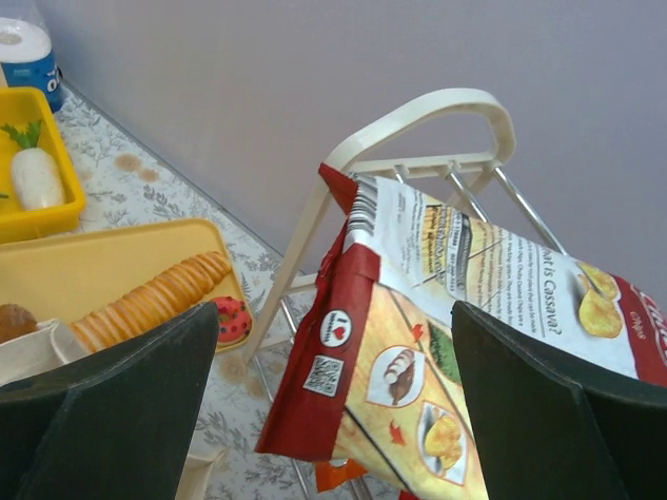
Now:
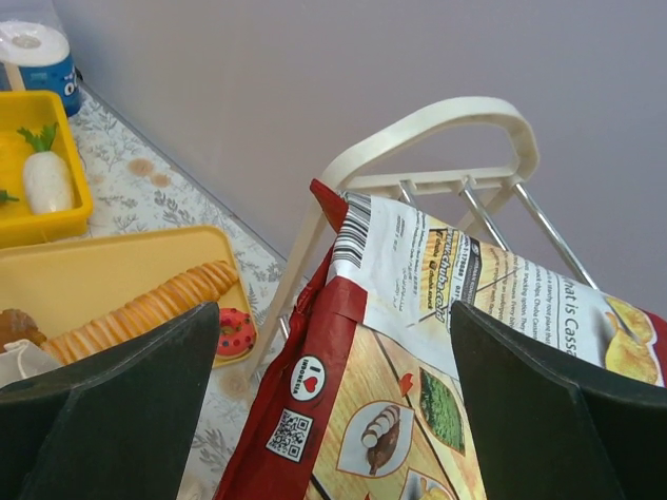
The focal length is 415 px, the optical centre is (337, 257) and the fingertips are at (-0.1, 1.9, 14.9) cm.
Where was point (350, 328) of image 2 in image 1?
[369, 286]
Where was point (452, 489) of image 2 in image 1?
[459, 417]
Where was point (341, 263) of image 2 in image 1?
[358, 232]
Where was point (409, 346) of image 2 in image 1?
[417, 302]
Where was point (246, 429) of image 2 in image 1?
[284, 374]
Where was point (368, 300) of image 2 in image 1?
[381, 262]
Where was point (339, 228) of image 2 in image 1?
[350, 204]
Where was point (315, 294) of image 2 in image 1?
[335, 260]
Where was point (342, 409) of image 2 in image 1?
[367, 353]
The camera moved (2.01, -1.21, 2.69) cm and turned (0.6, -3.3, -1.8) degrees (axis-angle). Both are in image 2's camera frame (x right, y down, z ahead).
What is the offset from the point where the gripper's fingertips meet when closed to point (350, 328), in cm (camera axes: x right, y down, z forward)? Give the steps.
Match in image 1: (369, 286)
Lens distortion: small
With the camera's turn undone = (369, 286) rotated by (-0.6, 3.3, 1.8) degrees = (392, 292)
Shift in x = 392 - 350 = 42 px
Pixels from centre = 392 - 337 = 55 px
Depth = (focal length · move right - pixels from centre · move ahead) / shift = (415 · 2.01 - 55 · 2.69) / 42 = (834.15 - 147.95) / 42 = 686.2 / 42 = 16.3 cm
Right of the camera = (x - centre x) · depth / focal length = (350 - 337) · 16.3 / 415 = 0.5 cm
Down from the camera = (y - centre y) · depth / focal length = (328 - 257) · 16.3 / 415 = 2.8 cm
Offset = (right, down, depth) - fingertips = (0.5, 2.8, 16.3) - (-0.1, 1.9, 14.9) = (0.6, 0.9, 1.4) cm
Between the fingers? maybe
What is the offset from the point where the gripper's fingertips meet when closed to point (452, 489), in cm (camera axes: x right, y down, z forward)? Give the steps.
Match in image 1: (459, 417)
Lens distortion: small
With the camera's turn undone = (459, 417) rotated by (-0.6, 3.3, 1.8) degrees = (481, 429)
Shift in y = 429 - 489 = -60 px
Pixels from centre = 429 - 257 = 172 px
Depth = (focal length · move down - pixels from centre · move ahead) / shift = (415 · (-1.21) - 172 · 2.69) / (-60) = (-502.15 - 462.68) / (-60) = -964.83 / (-60) = 16.1 cm
Right of the camera = (x - centre x) · depth / focal length = (452 - 337) · 16.1 / 415 = 4.5 cm
Down from the camera = (y - centre y) · depth / focal length = (489 - 257) · 16.1 / 415 = 9.0 cm
Offset = (right, down, depth) - fingertips = (4.5, 9.0, 16.1) - (-0.1, 1.9, 14.9) = (4.6, 7.1, 1.2) cm
Between the fingers? no
